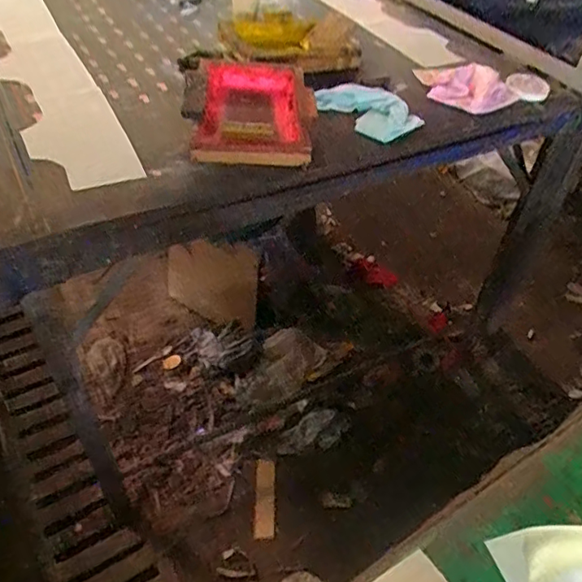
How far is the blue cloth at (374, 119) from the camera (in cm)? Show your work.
Opposite edges: (323, 88), (411, 132)
Real size ≈ 20.0 cm
Size in pixels = √((411 - 323)² + (132 - 88)²) = 98 px
Focal length ≈ 530 px
Distance = focal length · real size / size in pixels = 530 · 20.0 / 98 = 108.2 cm
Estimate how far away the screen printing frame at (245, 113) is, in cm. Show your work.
Opposite edges: (202, 113), (317, 113)
Real size ≈ 22.1 cm
Size in pixels = 317 - 202 = 115 px
Distance = focal length · real size / size in pixels = 530 · 22.1 / 115 = 101.9 cm
